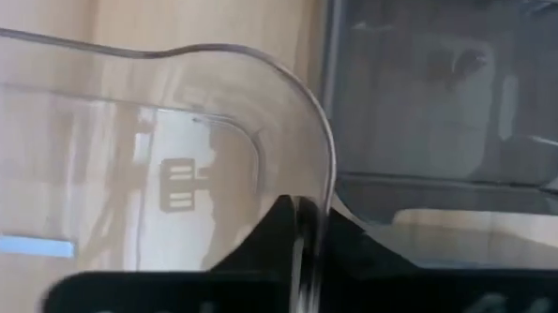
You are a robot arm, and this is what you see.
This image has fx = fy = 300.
Input: Judge whether pixel 475,73 lies more than 10 centimeters away from the camera.
(A) Yes
(B) No
Output: A
Input: Let me know whether pixel 319,102 is farther from the camera than 14 centimeters.
(A) Yes
(B) No
Output: A
Input: need distance pixel 235,67 to pixel 475,73
(A) 8.6 centimeters
(B) 4.8 centimeters
(C) 28.1 centimeters
(D) 15.6 centimeters
Output: D
Input: quick q: pixel 113,45 under 10 centimeters from the cam?
(A) Yes
(B) No
Output: B
Input: What depth would a depth sensor at the camera report for pixel 240,194?
(A) 10.2 centimeters
(B) 32.3 centimeters
(C) 18.2 centimeters
Output: C
